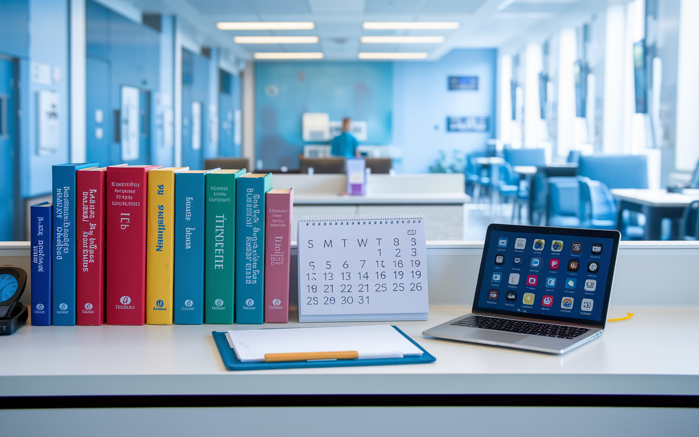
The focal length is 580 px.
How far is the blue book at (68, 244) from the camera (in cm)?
121.3
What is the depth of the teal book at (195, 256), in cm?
122.9
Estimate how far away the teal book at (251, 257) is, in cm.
123.2
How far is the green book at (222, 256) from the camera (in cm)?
123.1
